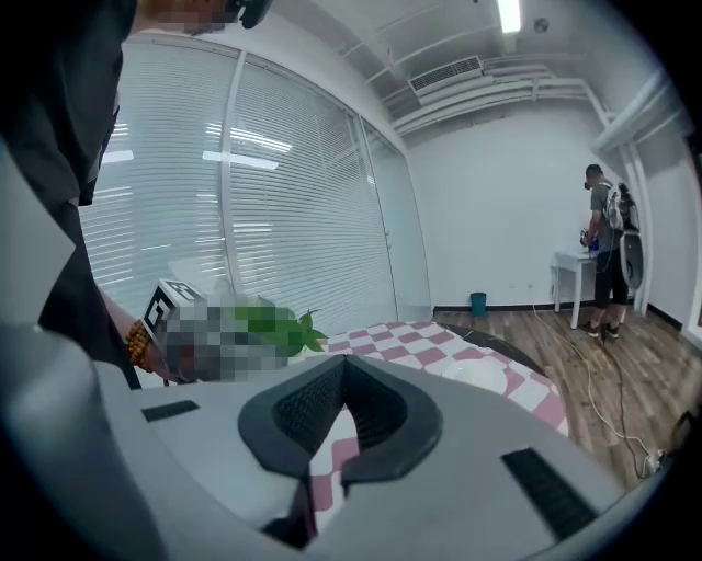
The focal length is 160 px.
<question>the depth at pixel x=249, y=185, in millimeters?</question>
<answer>Looks like 534 millimeters.</answer>
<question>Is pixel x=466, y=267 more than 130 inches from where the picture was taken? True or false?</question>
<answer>False</answer>
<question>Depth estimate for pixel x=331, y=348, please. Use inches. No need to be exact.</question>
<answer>I'd estimate 23 inches.</answer>
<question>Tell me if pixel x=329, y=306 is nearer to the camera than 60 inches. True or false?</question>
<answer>True</answer>
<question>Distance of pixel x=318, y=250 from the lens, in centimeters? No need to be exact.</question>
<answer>78 centimeters or so.</answer>
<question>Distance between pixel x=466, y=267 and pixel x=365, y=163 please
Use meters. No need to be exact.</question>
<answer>My estimate is 1.82 meters.</answer>
